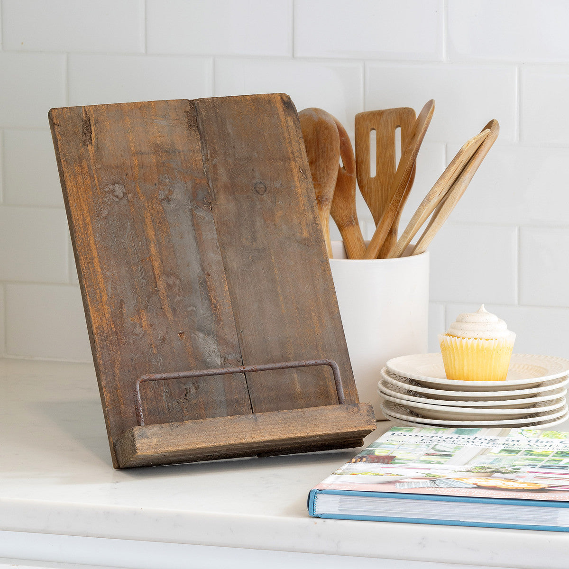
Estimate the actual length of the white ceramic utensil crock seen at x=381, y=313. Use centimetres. 16.6 cm.
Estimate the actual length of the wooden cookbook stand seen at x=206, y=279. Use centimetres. 35.4 cm.
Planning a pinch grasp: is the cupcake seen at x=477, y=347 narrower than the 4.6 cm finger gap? No.
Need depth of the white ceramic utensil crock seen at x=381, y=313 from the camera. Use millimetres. 1179 mm.
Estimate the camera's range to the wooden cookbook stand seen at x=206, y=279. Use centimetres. 109.4 cm.
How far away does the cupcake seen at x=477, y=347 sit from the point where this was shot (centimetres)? 109.7 cm.
